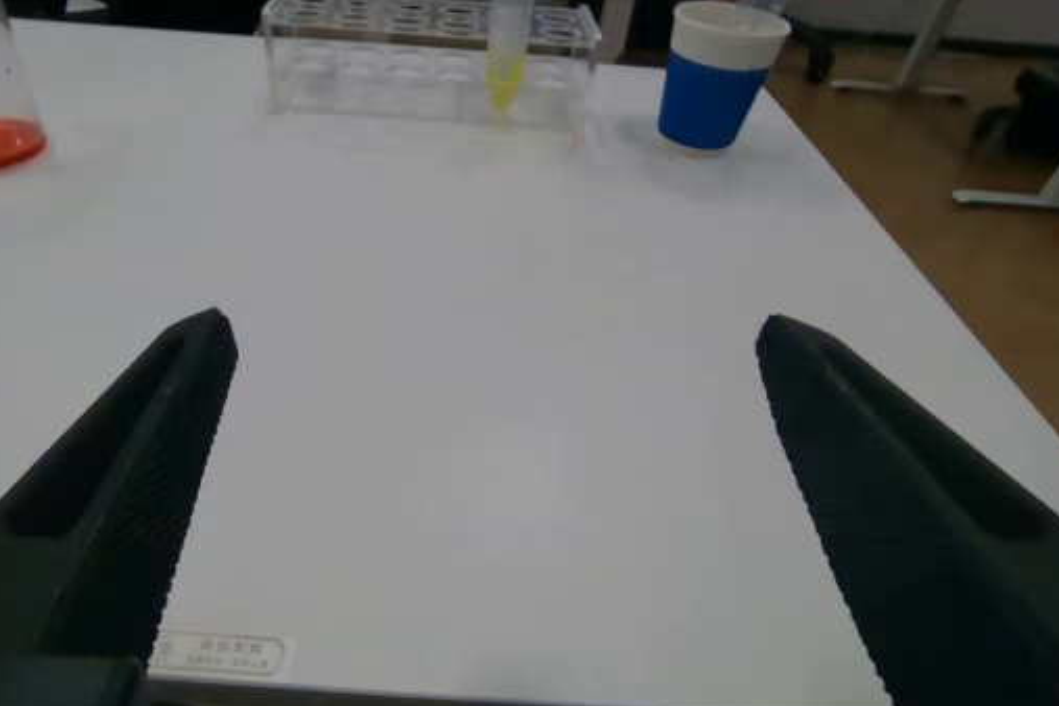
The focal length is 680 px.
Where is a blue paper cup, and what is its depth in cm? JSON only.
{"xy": [727, 40], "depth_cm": 44.0}
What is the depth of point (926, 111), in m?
2.556
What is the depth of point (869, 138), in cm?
233.0
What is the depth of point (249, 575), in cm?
23.9
